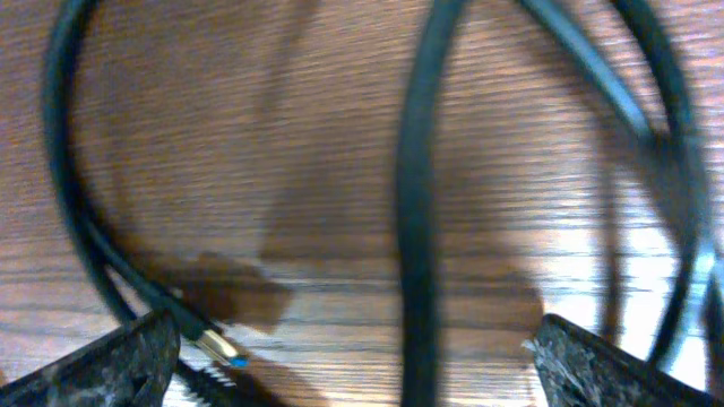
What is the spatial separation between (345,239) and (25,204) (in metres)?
0.12

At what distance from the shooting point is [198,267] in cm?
12.0

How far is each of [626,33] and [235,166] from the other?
4.30 inches

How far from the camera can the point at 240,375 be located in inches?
4.78

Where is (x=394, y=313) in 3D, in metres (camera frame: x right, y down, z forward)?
(0.010, 0.033, 0.107)

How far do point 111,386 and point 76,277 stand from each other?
0.08 m

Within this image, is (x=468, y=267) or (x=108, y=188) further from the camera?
(x=108, y=188)

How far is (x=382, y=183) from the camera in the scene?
10.4 cm

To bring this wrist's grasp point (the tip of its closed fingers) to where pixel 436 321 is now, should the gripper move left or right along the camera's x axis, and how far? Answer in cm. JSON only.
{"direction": "right", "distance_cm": 2.2}

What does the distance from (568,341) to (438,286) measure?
3.4cm

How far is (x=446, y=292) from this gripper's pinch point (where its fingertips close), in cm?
2.8

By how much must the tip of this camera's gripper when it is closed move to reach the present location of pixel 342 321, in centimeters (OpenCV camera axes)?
(-0.5, 0.2, 1.7)

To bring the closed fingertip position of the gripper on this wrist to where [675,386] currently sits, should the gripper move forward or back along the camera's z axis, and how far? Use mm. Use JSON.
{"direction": "back", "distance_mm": 34}

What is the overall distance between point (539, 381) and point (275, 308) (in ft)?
0.26

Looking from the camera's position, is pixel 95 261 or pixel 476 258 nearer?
pixel 476 258

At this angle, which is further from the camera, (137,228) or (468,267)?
(137,228)

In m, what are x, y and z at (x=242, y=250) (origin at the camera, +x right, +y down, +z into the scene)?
(-0.037, 0.015, 0.116)

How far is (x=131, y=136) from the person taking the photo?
120 mm

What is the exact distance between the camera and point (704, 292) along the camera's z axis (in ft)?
0.29

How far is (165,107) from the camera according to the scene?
0.380 feet

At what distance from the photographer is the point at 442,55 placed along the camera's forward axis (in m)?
0.10

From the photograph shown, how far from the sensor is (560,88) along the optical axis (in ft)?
0.30

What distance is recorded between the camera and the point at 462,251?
0.10m

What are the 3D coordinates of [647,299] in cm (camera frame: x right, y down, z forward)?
(7.4, 2.5, 9.2)

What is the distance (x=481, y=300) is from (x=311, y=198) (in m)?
0.06
